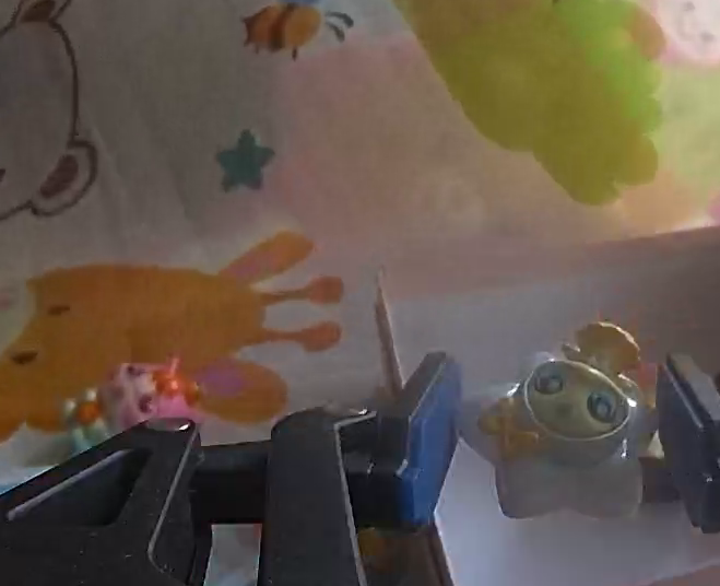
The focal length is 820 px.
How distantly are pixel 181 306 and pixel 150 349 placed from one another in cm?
4.8

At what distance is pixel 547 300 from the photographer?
0.389m

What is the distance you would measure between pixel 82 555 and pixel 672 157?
19.68 inches

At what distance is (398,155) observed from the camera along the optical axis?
549 millimetres

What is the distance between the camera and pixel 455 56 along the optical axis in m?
0.547

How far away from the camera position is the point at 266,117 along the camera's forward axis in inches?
22.57

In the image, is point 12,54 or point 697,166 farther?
point 12,54

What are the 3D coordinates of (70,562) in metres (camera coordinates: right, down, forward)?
(-0.029, 0.027, 0.074)

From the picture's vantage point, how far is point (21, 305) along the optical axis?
1.735ft

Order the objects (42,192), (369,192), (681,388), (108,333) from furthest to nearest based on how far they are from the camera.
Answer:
1. (42,192)
2. (369,192)
3. (108,333)
4. (681,388)

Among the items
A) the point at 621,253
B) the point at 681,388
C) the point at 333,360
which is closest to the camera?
the point at 681,388

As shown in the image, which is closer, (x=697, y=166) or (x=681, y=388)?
(x=681, y=388)

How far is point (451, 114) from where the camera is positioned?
54.3cm

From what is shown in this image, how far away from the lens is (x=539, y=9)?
542 millimetres

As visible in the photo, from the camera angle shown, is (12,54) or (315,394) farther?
(12,54)

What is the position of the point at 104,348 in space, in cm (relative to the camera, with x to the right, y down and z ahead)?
(-15.2, 3.5, 46.7)

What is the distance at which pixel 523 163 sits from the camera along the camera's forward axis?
1.736 ft

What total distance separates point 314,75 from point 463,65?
0.106m

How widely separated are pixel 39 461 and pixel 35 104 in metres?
0.371

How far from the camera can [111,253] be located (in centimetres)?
58.2

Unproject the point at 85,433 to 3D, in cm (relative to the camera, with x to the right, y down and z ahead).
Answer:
(-13.1, 6.8, 36.8)

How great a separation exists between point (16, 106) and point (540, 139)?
1.452 ft

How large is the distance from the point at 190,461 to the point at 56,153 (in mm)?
596
